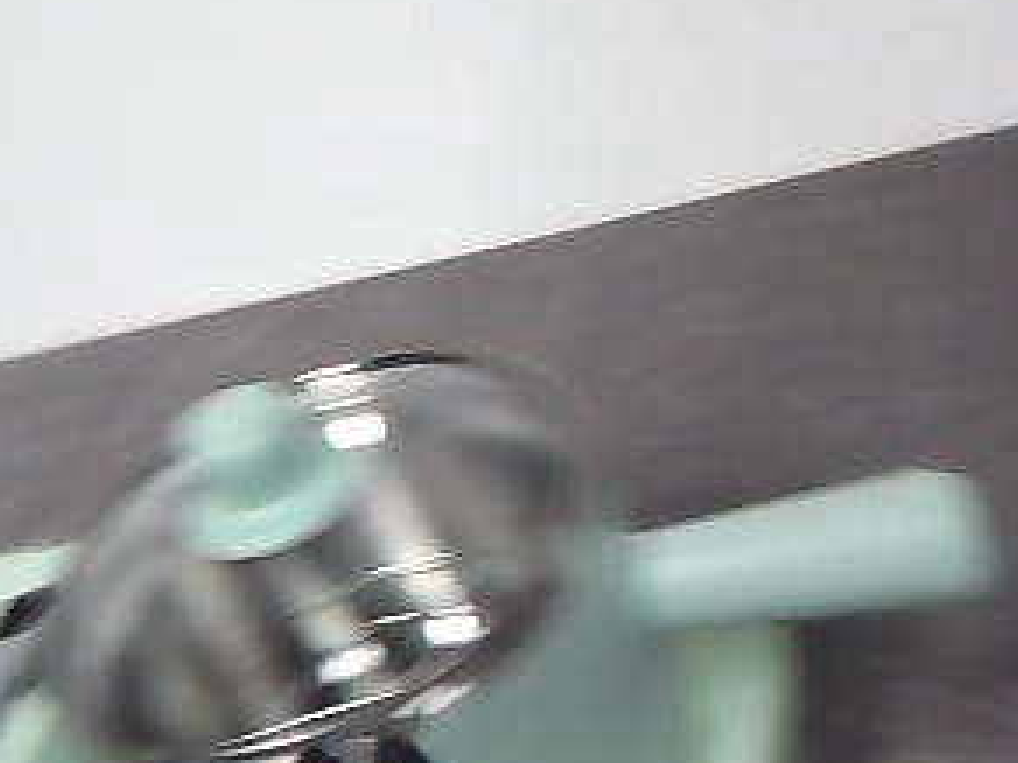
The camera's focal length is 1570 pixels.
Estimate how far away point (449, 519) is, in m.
0.395
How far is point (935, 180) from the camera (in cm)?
70.1
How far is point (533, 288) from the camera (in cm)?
78.0
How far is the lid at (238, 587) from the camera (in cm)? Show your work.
Physical size ≈ 14.8 cm
Edge pixels: (46, 668), (569, 451)
Size in the image = sqrt((569 - 46)^2 + (668 - 451)^2) = 566 px
Distance from the camera = focal length * physical size / size in the image = 1570 * 14.8 / 566 = 41.1 cm
